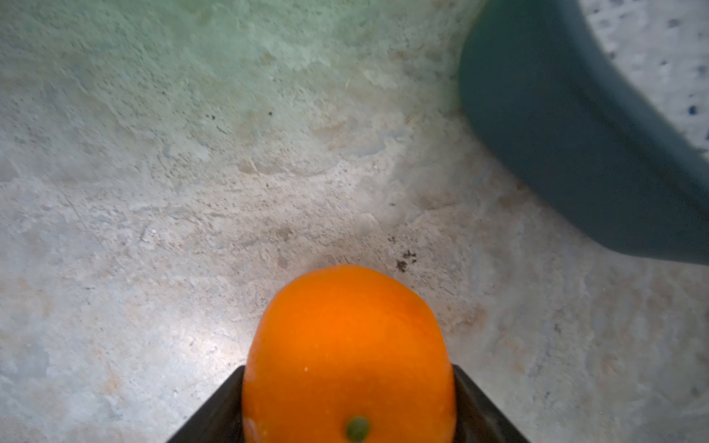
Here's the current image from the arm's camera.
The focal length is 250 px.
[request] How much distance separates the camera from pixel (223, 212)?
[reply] 12.4 cm
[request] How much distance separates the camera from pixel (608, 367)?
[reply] 13.5 cm
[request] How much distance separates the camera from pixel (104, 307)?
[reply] 11.9 cm
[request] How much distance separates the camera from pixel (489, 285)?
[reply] 13.2 cm
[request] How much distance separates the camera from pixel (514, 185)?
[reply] 13.2 cm
